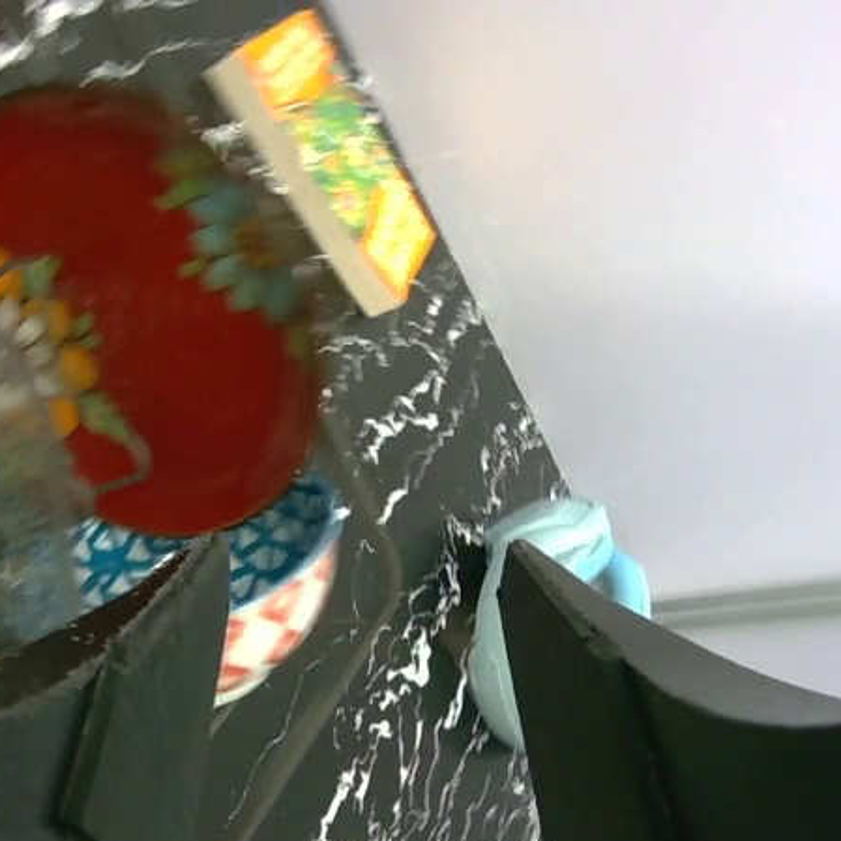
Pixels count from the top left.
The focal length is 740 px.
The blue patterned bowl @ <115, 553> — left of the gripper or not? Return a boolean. True
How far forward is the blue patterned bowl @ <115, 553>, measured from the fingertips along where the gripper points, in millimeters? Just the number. 81
